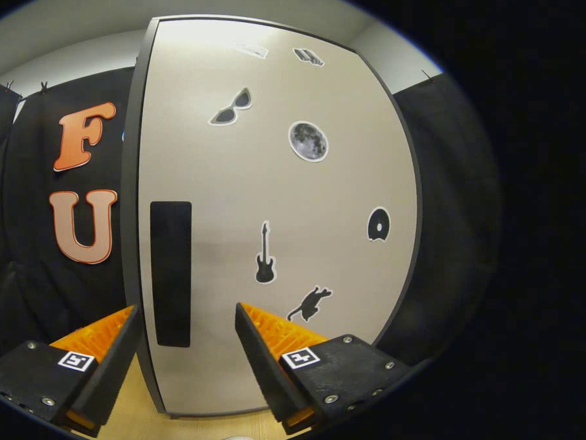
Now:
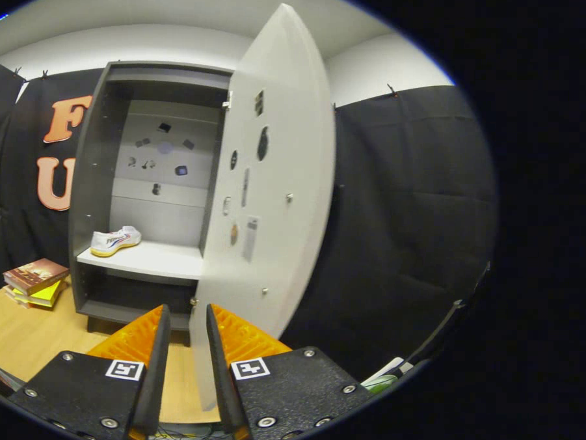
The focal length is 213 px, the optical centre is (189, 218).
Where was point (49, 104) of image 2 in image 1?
[54, 121]
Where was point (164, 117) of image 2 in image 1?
hidden
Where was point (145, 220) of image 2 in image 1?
hidden
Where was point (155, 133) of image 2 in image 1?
hidden
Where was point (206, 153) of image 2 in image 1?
hidden
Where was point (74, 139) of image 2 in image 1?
[90, 159]
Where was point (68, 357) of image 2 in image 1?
on the gripper
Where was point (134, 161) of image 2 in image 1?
hidden
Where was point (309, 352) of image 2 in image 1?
on the gripper
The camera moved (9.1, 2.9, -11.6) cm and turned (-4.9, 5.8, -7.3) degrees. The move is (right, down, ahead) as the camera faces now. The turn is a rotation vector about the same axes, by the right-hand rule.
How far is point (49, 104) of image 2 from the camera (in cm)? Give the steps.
Match in image 1: (54, 121)
Lens distortion: too large to triangulate
Depth by eye ≈ 64.5 cm
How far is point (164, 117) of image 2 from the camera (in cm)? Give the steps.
Match in image 1: hidden, so can't triangulate
Depth by eye ≈ 62.9 cm
